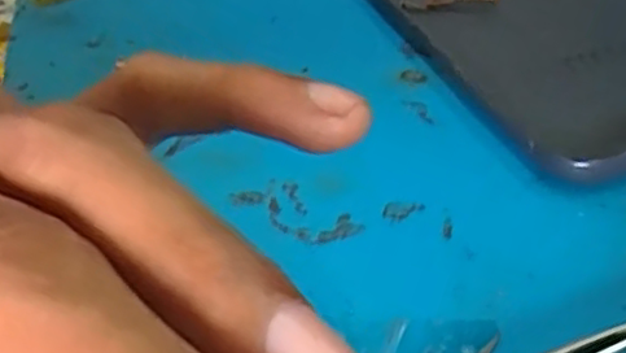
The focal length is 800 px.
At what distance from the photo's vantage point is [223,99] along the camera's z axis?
125 millimetres

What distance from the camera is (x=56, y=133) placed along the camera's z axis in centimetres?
9.5

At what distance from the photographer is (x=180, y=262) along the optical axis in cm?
8.5

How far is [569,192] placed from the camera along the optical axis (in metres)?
0.17

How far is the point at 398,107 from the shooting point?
0.20m

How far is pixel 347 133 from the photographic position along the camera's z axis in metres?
0.12

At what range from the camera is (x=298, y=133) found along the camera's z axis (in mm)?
122
